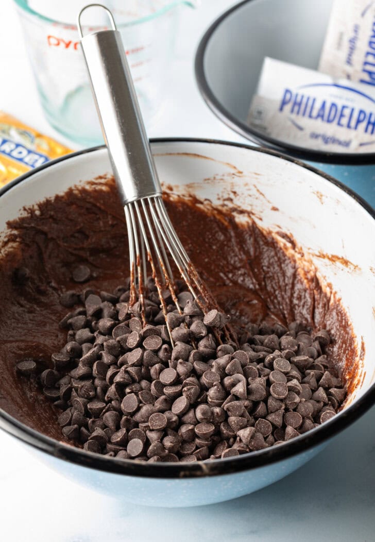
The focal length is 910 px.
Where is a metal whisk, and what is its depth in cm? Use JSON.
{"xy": [137, 174], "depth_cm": 52.6}
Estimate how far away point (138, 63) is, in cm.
67.3
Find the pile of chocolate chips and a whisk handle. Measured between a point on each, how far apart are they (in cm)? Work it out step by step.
Pile of chocolate chips: pixel (183, 379), depth ≈ 49.2 cm
Whisk handle: pixel (119, 115), depth ≈ 52.6 cm
Offset in the image plane ≈ 15.4 cm
Depth offset = 52.6 - 49.2 = 3.4 cm
Straight-line distance = sqrt(offset in the image plane^2 + depth offset^2) = sqrt(15.4^2 + 3.4^2) = 15.8 cm
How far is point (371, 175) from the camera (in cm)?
58.5
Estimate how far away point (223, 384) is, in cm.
48.4
